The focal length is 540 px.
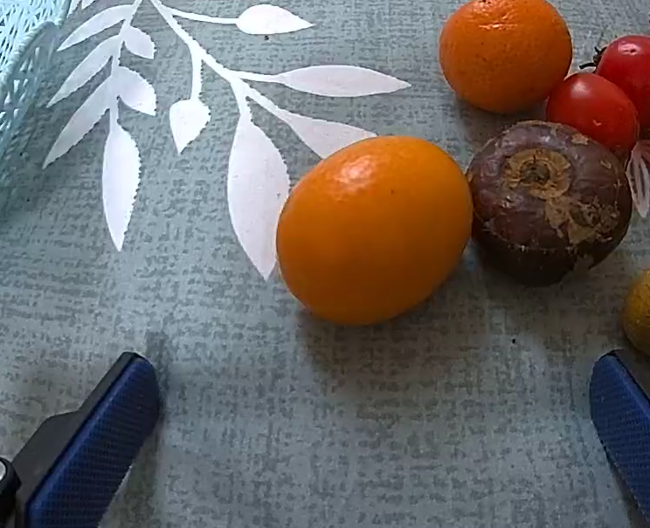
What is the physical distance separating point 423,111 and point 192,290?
0.278 ft

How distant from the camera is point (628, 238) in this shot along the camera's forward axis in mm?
126

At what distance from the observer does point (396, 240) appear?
10.2 cm

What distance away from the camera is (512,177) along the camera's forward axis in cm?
11.7

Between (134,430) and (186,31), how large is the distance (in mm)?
148

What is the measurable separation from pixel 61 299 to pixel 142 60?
0.316ft

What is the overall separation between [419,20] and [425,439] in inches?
5.68

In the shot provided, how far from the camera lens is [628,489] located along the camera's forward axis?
0.093 meters

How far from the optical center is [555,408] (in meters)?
0.106

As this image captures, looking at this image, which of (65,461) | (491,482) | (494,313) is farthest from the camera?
(494,313)

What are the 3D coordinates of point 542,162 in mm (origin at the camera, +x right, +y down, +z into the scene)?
(51, -23, 117)

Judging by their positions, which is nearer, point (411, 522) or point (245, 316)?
point (411, 522)

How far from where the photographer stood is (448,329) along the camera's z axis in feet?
0.389

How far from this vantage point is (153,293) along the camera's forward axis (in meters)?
0.130

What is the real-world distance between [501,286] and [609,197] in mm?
33

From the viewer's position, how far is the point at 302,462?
105mm

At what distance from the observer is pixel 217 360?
11.9 centimetres

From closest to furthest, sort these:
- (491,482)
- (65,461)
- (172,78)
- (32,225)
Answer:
(65,461) < (491,482) < (32,225) < (172,78)

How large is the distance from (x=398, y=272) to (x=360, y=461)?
1.55 inches

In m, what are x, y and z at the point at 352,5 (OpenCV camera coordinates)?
(0.009, -0.096, 0.185)

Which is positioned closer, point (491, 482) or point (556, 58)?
point (491, 482)

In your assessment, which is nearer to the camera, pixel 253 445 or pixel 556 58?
pixel 253 445

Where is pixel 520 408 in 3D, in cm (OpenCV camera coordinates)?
(4.1, 3.2, 10.7)
